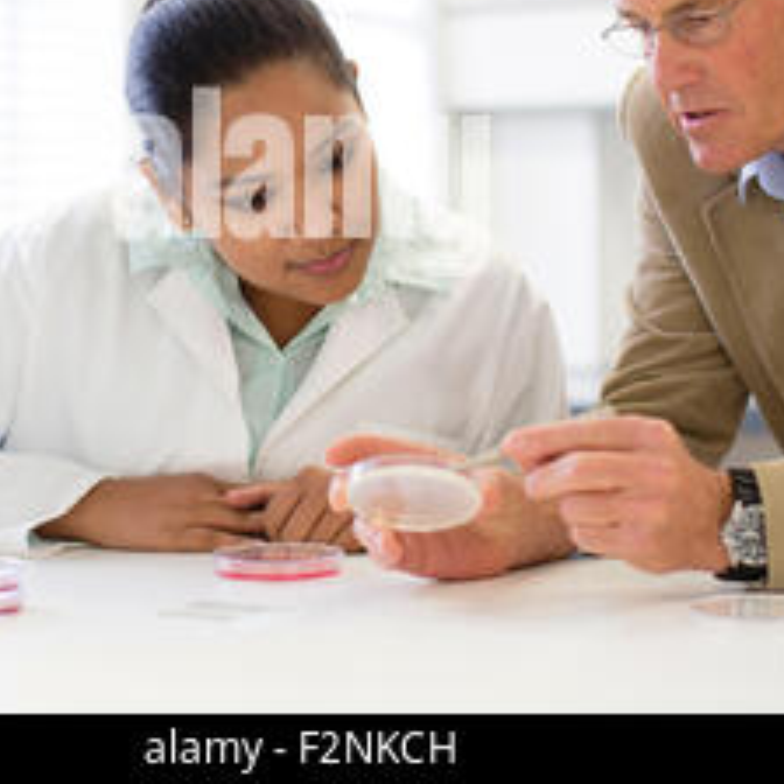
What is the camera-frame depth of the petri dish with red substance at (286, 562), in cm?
139.1
